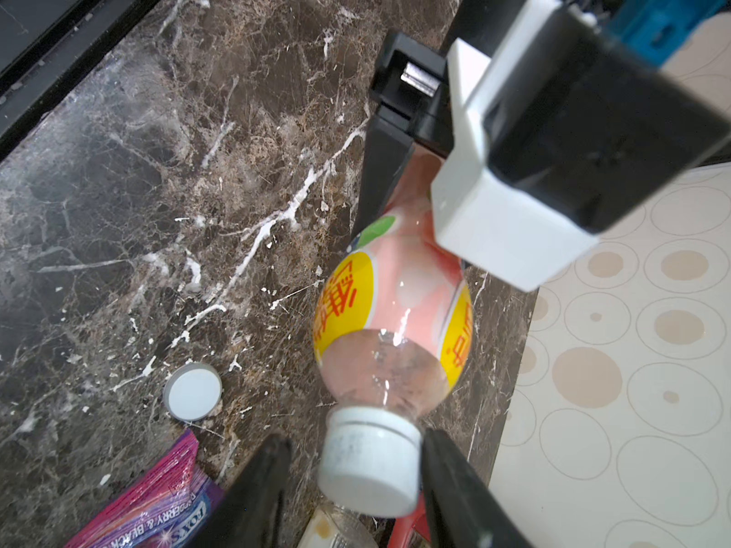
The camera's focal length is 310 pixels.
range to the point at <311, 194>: 310 mm.
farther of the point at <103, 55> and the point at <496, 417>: The point at <496, 417>.
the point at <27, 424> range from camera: 186 mm.
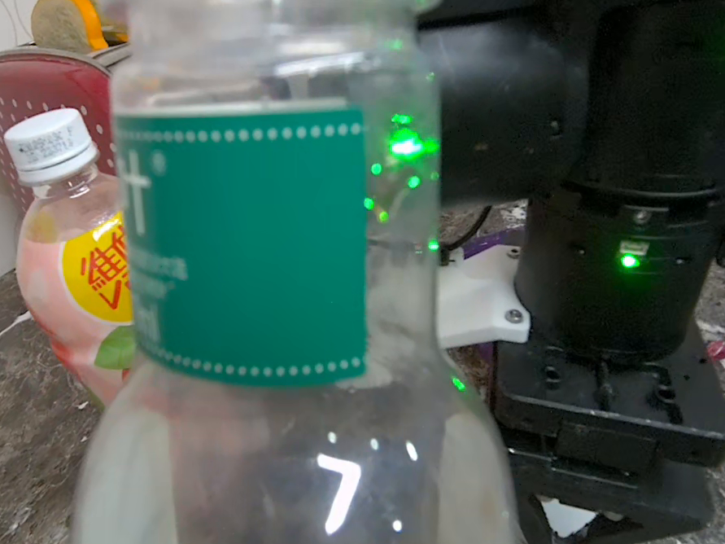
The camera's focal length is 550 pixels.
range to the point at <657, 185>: 146 mm.
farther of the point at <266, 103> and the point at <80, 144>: The point at <80, 144>.
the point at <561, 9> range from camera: 124 mm.
